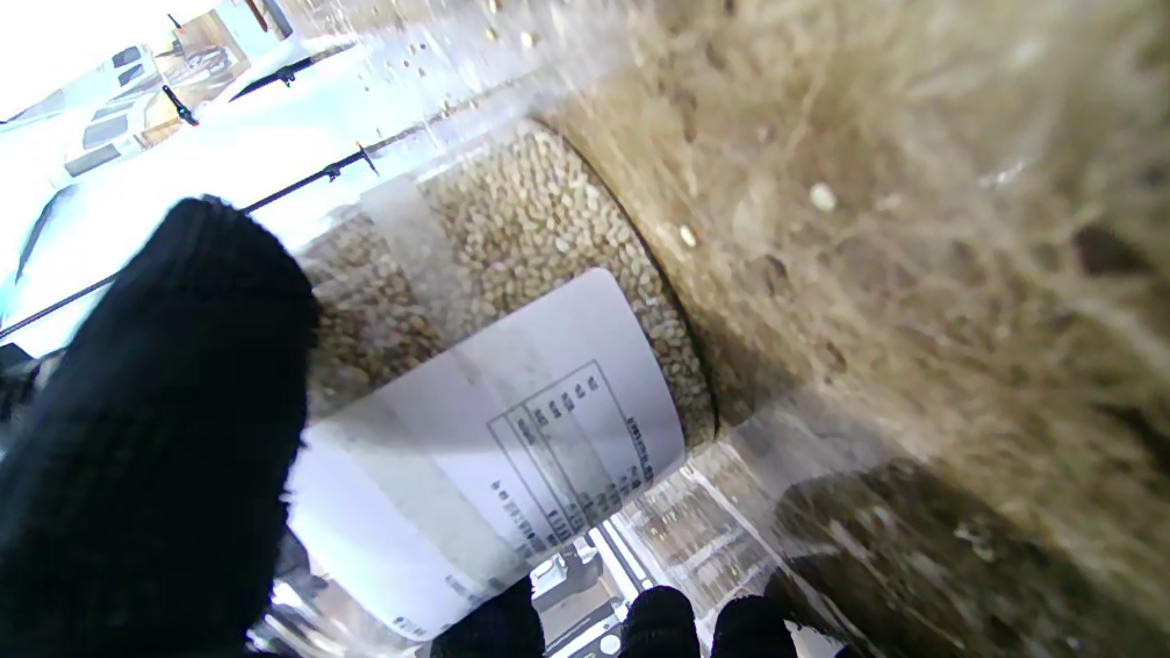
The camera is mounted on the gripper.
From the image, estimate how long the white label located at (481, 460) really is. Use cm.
The span of the white label located at (481, 460) along its longest direction is 6.1 cm.
